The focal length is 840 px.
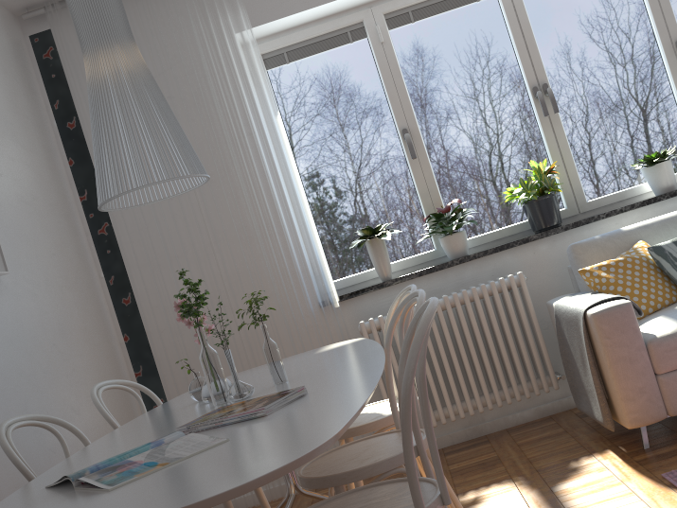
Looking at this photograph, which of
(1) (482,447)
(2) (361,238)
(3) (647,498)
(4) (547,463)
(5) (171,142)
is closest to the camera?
(5) (171,142)

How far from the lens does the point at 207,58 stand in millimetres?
4459

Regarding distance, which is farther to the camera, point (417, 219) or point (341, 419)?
point (417, 219)

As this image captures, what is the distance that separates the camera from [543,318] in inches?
174

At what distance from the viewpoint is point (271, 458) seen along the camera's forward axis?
1.38 m

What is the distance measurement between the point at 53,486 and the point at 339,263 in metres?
2.99

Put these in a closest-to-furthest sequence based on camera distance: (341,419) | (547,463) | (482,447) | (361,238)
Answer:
(341,419)
(547,463)
(482,447)
(361,238)

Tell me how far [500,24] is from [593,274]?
1686mm

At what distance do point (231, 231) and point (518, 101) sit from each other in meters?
1.75

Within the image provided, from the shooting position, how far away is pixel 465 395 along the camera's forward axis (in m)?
4.22

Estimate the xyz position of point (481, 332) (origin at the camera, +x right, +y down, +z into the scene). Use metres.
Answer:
(0.76, 0.42, 4.44)

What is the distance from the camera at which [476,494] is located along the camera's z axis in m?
3.45

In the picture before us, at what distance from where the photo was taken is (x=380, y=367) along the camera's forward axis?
215 centimetres

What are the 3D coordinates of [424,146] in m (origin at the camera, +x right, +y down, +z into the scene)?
(0.48, -0.60, 4.70)

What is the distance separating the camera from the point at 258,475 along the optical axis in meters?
1.27

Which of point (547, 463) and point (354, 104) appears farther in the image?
point (354, 104)

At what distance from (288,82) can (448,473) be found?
7.61ft

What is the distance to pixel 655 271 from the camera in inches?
149

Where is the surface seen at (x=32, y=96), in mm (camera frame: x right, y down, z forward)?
(-1605, -829, 4440)

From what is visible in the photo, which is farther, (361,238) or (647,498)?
(361,238)

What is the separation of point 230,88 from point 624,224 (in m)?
2.20

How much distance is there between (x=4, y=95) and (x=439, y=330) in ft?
8.11

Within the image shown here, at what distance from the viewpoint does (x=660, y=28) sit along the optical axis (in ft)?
15.2
